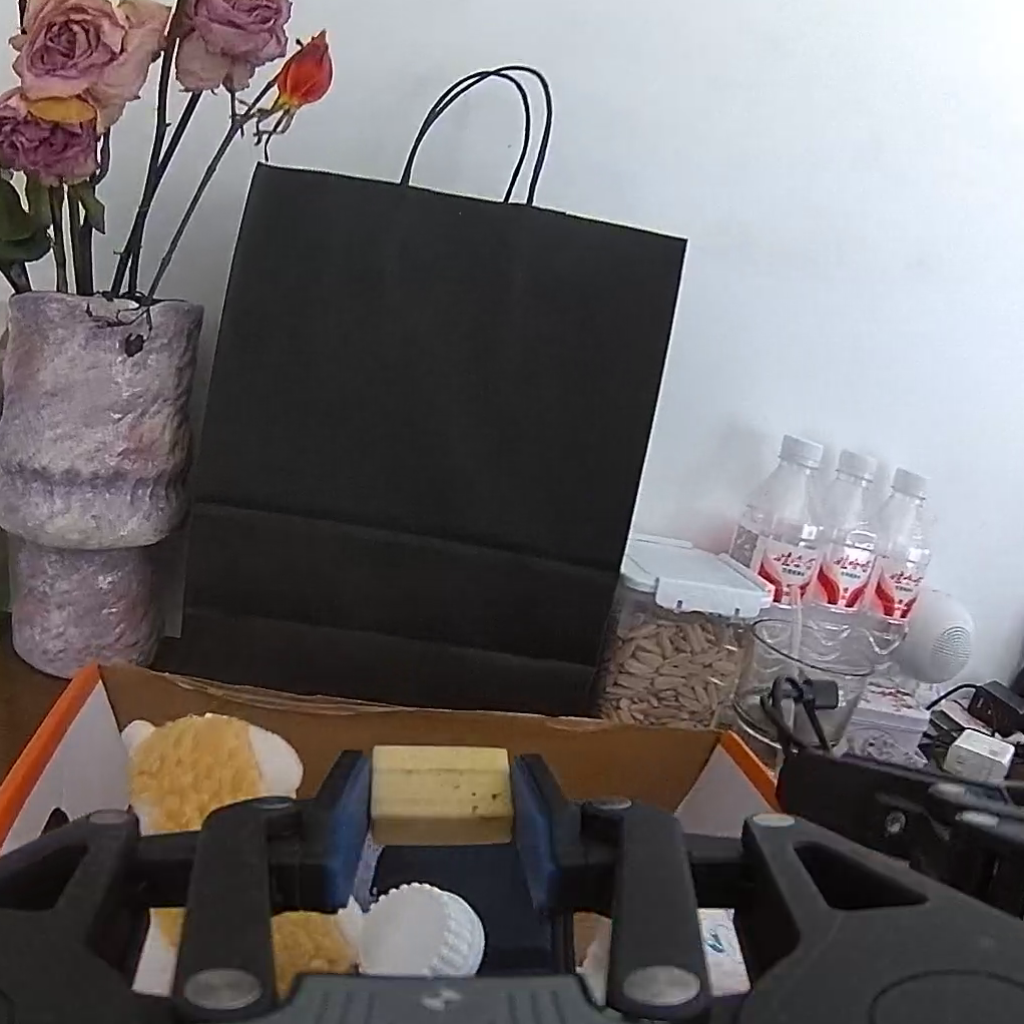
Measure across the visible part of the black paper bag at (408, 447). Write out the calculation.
True size ≈ 25.0 cm
Opposite edges: (206, 413), (637, 487)
Size in the image = √((637 - 206)² + (487 - 413)²) = 437 px
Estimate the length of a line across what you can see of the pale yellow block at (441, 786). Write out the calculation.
True size ≈ 1.8 cm
Opposite edges: (441, 746), (441, 844)
Size in the image = 844 - 746 = 98 px
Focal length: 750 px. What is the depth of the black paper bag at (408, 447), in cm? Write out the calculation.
Distance = focal length × true size / size in the image = 750 × 25.0 / 437 = 42.9 cm
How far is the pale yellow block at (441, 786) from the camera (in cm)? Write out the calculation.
Distance = focal length × true size / size in the image = 750 × 1.8 / 98 = 13.8 cm
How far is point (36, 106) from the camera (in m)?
0.25
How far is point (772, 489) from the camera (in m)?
0.52
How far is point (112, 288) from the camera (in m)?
0.37
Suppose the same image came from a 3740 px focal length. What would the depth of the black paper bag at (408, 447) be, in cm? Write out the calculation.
Distance = focal length × true size / size in the image = 3740 × 25.0 / 437 = 214.0 cm
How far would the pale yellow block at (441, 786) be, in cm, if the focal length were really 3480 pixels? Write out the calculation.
Distance = focal length × true size / size in the image = 3480 × 1.8 / 98 = 63.9 cm
